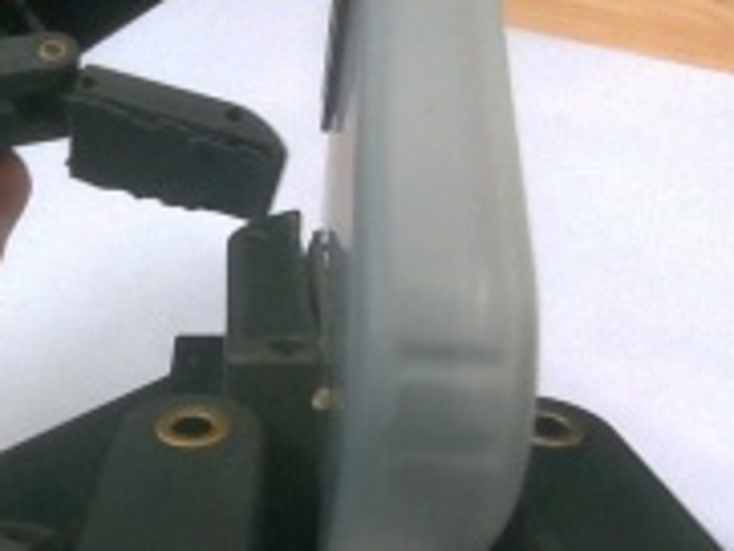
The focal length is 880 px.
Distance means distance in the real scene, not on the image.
The direct distance between pixel column 561, row 200 and pixel column 484, row 180 works out to thirty-two centimetres.
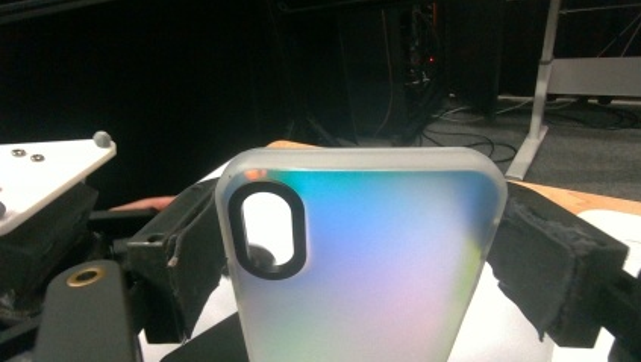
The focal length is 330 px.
The direct distance between pixel column 88, row 237 and pixel column 314, row 190 works out to sixteen centimetres.
